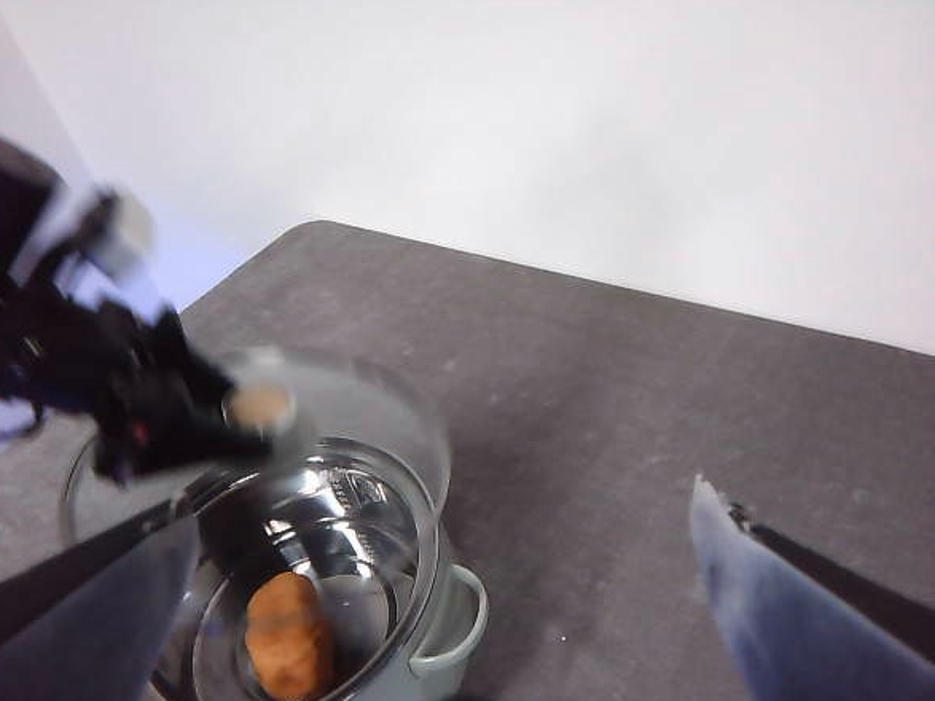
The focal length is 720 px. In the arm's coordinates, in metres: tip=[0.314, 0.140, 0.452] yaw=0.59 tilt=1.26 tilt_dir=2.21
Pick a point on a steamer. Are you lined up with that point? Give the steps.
Steamer: at (435, 625)
Where the gripper would land, going straight down: below the picture
Error right in the picture ≈ -0.043 m
Error up in the picture ≈ 0.138 m
Picture right, in the arm's axes = (cos(yaw), sin(yaw)) = (cos(0.59), sin(0.59)) = (0.831, 0.556)
Picture up, in the arm's axes = (-sin(yaw), cos(yaw)) = (-0.556, 0.831)
Move = error right · picture right + error up · picture up = -0.043 · (0.831, 0.556) + 0.138 · (-0.556, 0.831) = (-0.112, 0.091) m
Goal = tip + move = (0.314, 0.140) + (-0.112, 0.091) = (0.202, 0.231) m
Length of the move = √((-0.112)² + 0.091²) = 0.144 m
Lined up (within 0.02 m)? 0.144 ≥ 0.02, so no
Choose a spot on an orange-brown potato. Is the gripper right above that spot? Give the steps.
Orange-brown potato: at (290, 636)
Where the gripper would land, going straight down: below the picture
Error right in the picture ≈ -0.141 m
Error up in the picture ≈ 0.158 m
Picture right, in the arm's axes = (cos(yaw), sin(yaw)) = (cos(0.59), sin(0.59)) = (0.831, 0.556)
Picture up, in the arm's axes = (-sin(yaw), cos(yaw)) = (-0.556, 0.831)
Move = error right · picture right + error up · picture up = -0.141 · (0.831, 0.556) + 0.158 · (-0.556, 0.831) = (-0.205, 0.053) m
Goal = tip + move = (0.314, 0.140) + (-0.205, 0.053) = (0.109, 0.193) m
Length of the move = √((-0.205)² + 0.053²) = 0.212 m
Lined up (within 0.02 m)? 0.212 ≥ 0.02, so no
